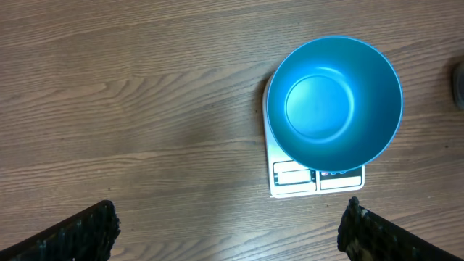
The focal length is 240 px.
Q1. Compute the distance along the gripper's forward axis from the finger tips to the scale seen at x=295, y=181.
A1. 23.5 cm.

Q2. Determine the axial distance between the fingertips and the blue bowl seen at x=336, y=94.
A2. 27.4 cm.

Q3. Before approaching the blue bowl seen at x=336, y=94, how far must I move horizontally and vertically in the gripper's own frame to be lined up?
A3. Right 15.6 cm, down 3.5 cm.

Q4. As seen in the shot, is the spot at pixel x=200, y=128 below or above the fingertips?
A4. Above.

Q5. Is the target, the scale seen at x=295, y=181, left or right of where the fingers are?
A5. Right.

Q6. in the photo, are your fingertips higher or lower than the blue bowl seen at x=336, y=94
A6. Lower.

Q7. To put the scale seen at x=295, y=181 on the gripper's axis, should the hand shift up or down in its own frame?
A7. Down.

